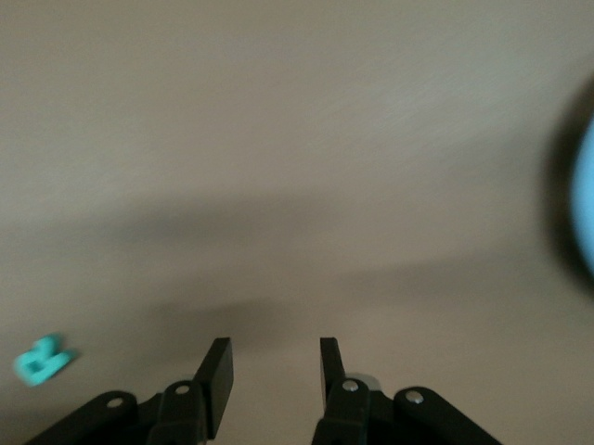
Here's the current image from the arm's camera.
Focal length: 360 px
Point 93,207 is 0.0 centimeters above the work surface.
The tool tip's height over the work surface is 9.3 centimeters.
